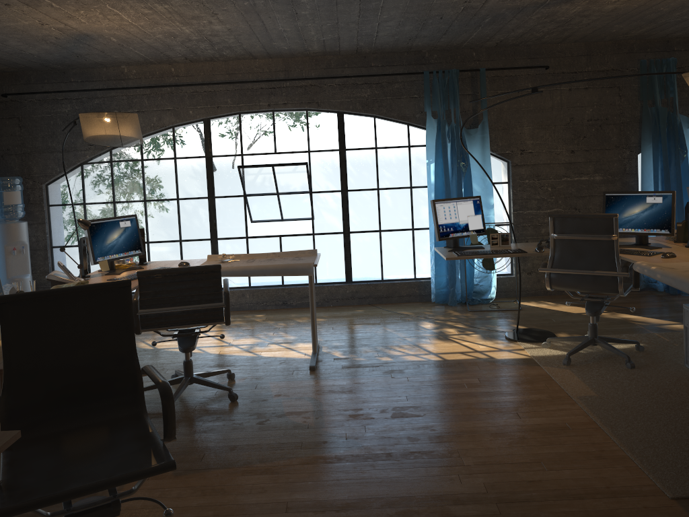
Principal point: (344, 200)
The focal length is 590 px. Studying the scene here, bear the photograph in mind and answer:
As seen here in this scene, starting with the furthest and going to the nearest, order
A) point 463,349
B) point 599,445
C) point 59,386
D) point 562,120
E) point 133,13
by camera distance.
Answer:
point 562,120 > point 463,349 > point 133,13 > point 599,445 > point 59,386

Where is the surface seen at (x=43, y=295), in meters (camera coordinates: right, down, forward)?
(-1.06, 0.34, 2.10)

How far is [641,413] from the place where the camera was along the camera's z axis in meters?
3.17

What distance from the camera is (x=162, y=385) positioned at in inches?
79.5

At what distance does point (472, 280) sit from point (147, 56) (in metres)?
3.75

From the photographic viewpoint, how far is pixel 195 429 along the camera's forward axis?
3270 mm

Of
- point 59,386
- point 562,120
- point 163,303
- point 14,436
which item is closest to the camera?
point 14,436

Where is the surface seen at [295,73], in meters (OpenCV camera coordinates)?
(-0.49, -1.27, 5.91)

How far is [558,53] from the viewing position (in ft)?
19.3

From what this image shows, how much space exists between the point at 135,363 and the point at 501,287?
445cm

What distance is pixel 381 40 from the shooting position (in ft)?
17.4

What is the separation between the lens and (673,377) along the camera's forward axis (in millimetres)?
3653

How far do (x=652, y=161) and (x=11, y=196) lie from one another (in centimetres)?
624

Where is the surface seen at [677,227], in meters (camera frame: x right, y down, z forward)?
(2.39, 0.19, 4.25)

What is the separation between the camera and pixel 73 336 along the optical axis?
2.16 metres

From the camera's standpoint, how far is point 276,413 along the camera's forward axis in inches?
135

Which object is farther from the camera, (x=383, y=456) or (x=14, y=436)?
(x=383, y=456)

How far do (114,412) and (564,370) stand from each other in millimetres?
2823

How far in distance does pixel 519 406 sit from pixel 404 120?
3271 millimetres

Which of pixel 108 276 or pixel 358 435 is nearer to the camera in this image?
pixel 358 435

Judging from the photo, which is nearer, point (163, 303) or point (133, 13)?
point (163, 303)

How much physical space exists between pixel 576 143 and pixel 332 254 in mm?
12203

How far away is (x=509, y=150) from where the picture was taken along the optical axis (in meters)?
5.94
